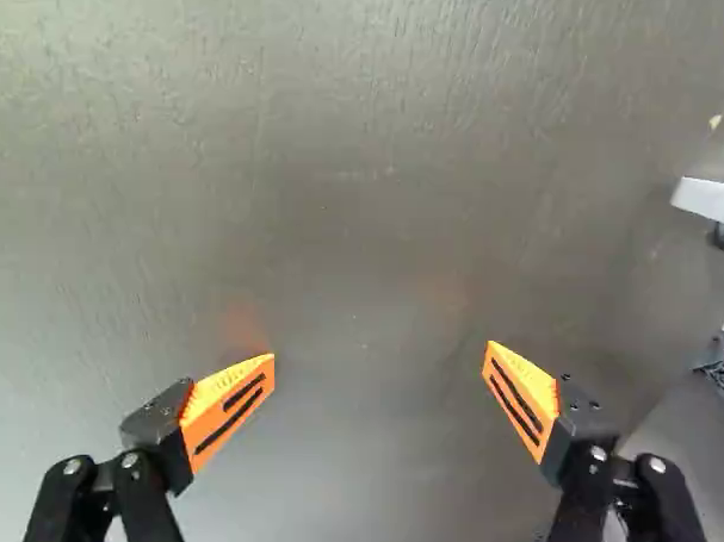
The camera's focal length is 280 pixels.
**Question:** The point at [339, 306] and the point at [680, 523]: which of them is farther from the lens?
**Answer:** point at [339, 306]

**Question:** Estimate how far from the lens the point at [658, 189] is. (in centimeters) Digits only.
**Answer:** 15.1

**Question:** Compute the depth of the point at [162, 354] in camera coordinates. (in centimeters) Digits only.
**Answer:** 16.0

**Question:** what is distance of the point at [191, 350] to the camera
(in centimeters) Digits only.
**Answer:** 16.1

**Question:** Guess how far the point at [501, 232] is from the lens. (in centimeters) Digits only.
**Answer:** 15.4

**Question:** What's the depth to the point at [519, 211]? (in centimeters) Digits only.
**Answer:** 15.1

